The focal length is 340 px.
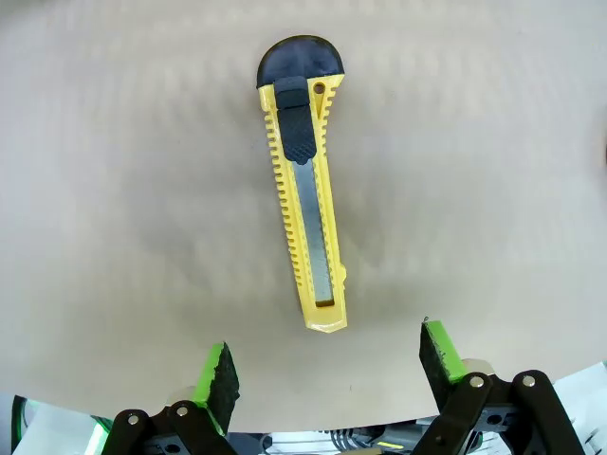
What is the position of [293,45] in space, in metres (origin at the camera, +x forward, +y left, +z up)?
(0.130, 0.003, 0.078)

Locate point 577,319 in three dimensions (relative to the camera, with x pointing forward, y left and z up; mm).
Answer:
(195, -210, -68)

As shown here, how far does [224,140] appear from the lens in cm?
15.3

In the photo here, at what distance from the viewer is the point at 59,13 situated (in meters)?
0.12

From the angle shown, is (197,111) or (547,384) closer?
(547,384)

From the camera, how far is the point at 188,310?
18.5cm

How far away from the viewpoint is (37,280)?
0.588ft

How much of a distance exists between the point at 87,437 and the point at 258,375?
1.290 ft

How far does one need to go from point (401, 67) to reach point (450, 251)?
98mm

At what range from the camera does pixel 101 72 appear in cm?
13.9

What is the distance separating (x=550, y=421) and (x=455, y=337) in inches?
5.27

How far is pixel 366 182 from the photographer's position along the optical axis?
6.31 inches

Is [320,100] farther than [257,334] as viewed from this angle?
No

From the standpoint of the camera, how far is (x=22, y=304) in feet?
0.61

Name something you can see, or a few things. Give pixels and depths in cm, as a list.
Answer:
- utility knife (304,227): 15.8 cm

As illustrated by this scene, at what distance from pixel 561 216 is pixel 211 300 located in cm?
21.4

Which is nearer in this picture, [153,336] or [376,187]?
[376,187]

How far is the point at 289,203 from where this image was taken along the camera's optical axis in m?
0.15
